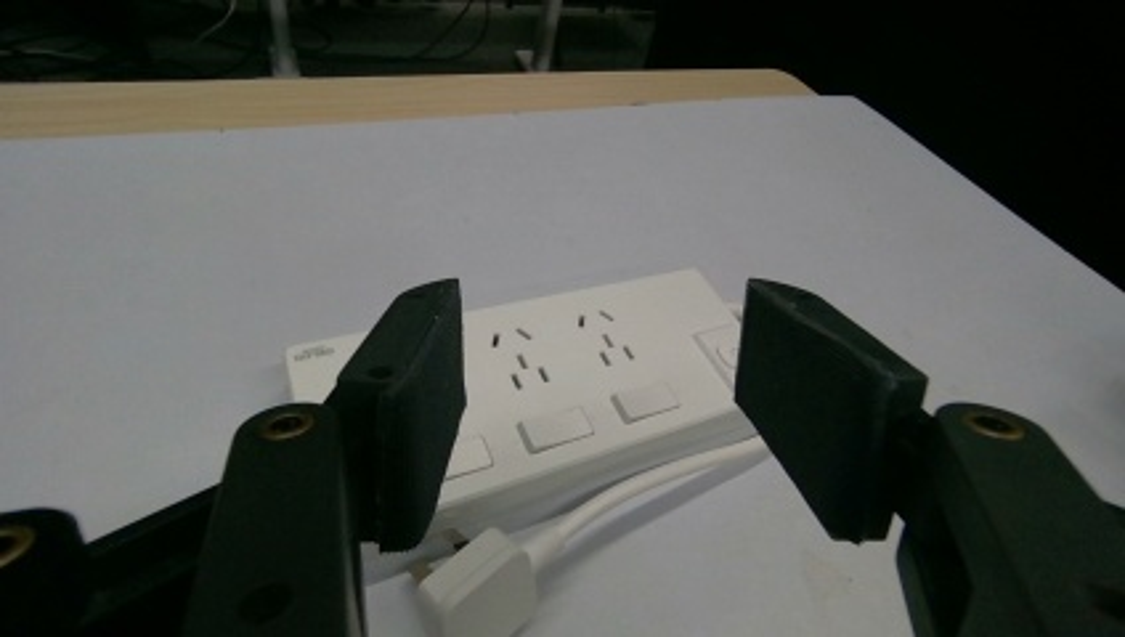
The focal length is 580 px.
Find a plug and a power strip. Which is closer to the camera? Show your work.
Plug: pixel (478, 593), depth ~ 17.9 cm
Power strip: pixel (598, 364), depth ~ 26.0 cm
Comparison: 17.9 < 26.0
Closer: plug
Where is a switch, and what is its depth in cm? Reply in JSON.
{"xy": [646, 402], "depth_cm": 24.9}
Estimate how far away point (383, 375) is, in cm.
7.9
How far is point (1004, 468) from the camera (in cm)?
6.4
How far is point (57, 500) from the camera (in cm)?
20.2
